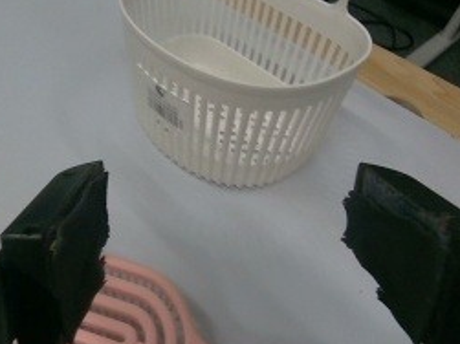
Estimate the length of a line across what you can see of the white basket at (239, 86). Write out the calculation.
Physical size ≈ 12.8 cm
Edge pixels: (134, 68), (358, 68)
Size in the image = 358 − 134 = 224 px
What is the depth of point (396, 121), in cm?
33.6
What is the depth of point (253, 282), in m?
0.241
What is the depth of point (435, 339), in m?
0.072
